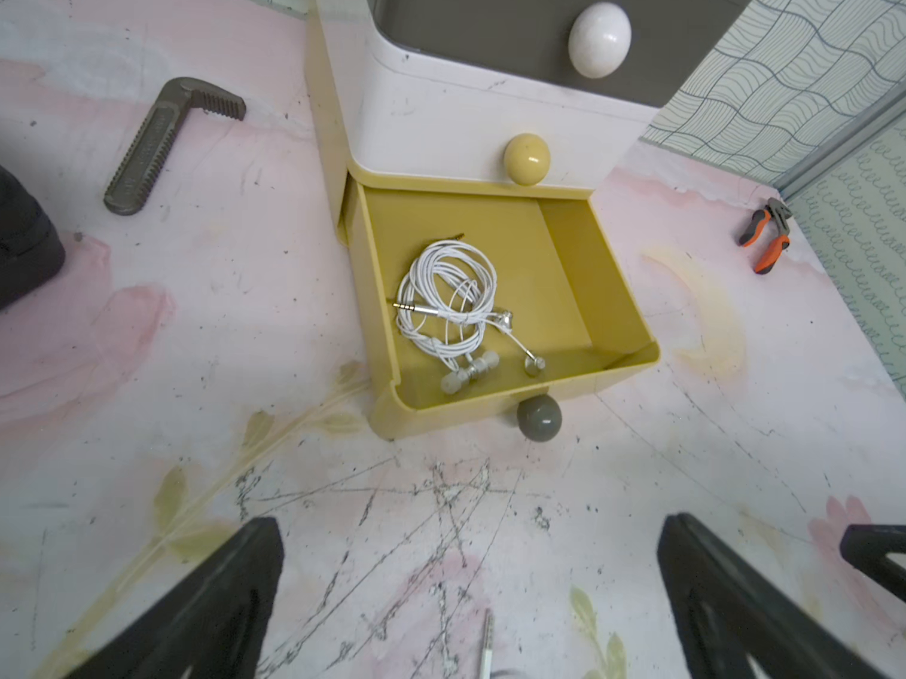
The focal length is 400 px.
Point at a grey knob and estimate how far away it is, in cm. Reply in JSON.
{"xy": [540, 416], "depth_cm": 24.9}
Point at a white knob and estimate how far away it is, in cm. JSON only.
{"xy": [600, 34], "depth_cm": 18.3}
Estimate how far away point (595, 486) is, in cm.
28.6
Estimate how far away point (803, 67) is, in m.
0.551
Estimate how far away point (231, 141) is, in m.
0.301
